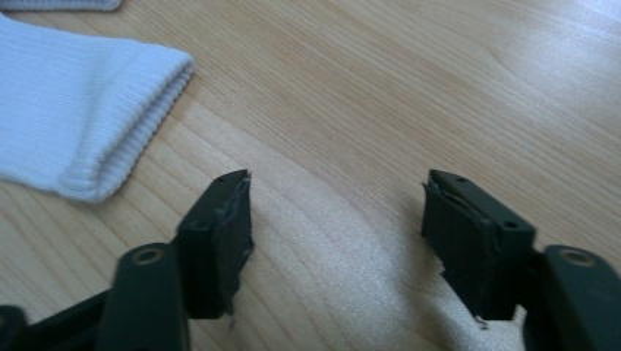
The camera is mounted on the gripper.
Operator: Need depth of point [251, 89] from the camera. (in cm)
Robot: Around 13.5 centimetres.
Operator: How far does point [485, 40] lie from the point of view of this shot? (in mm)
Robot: About 147 millimetres.
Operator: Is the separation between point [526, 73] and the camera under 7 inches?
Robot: Yes.
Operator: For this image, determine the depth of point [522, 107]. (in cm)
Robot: The depth is 13.0 centimetres.
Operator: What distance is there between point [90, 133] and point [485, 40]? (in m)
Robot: roughly 0.168 metres
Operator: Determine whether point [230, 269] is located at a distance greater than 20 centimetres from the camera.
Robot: No.
